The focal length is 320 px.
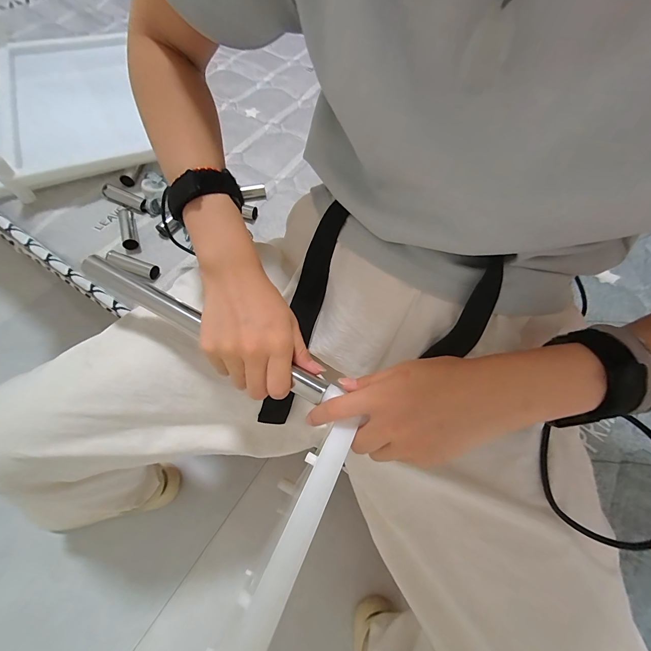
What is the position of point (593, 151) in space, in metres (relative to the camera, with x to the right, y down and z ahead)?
(0.121, -0.079, 0.146)

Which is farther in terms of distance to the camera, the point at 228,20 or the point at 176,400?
the point at 176,400

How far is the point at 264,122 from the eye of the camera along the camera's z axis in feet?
2.257

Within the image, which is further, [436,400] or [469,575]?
[469,575]

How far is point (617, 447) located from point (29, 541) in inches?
41.19

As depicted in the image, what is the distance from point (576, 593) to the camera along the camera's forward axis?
25.6 centimetres

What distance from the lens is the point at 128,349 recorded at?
320 mm

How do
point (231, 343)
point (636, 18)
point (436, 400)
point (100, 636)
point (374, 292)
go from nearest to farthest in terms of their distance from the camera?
point (636, 18)
point (436, 400)
point (231, 343)
point (374, 292)
point (100, 636)

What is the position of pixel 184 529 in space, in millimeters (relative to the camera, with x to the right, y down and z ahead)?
(-294, 424, 680)

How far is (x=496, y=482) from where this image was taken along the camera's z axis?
0.289 meters

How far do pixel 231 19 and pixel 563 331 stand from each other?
1.200ft

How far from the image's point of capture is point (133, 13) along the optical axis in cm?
25.8

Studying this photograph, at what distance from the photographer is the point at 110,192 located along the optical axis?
1.773 feet

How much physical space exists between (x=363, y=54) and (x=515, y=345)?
9.63 inches

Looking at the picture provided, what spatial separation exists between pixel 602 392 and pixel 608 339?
1.49 inches

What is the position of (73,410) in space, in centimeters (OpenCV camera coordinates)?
(-23.6, 8.0, 30.1)

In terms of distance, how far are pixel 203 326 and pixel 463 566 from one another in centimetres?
30.9

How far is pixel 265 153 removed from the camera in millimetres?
641

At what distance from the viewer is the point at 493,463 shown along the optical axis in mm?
294

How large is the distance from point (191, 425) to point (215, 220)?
0.218m

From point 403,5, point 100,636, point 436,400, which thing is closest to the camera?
point 403,5

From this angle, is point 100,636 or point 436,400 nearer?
point 436,400

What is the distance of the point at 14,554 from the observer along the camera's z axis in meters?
0.648
